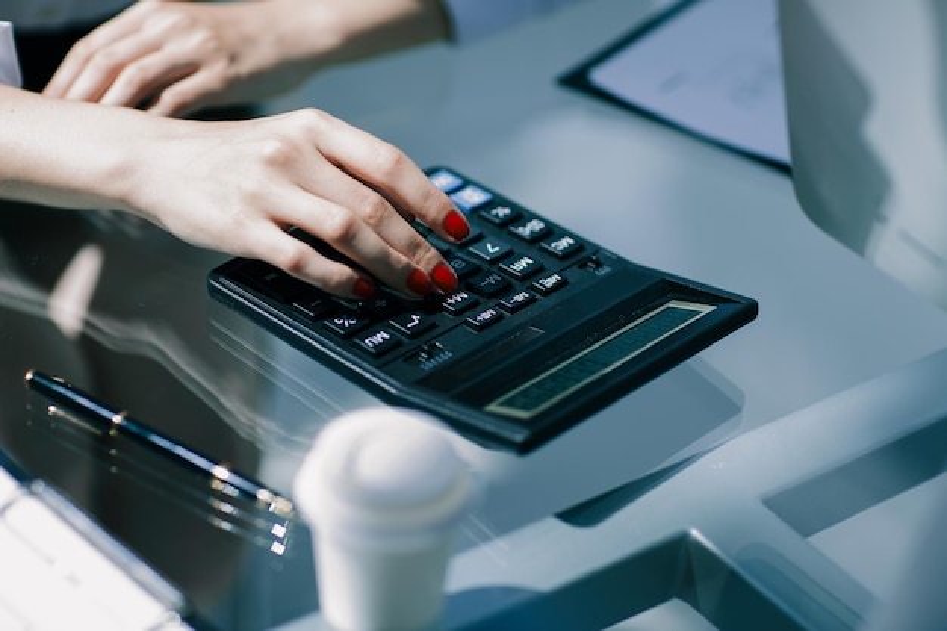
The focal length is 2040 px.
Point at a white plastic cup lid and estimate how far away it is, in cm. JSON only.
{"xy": [381, 474], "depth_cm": 72.8}
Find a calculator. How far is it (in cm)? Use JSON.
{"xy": [498, 326], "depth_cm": 93.5}
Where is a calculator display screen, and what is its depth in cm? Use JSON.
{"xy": [596, 360], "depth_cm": 91.0}
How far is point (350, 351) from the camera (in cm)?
91.9
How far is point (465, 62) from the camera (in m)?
1.261
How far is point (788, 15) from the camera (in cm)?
99.4
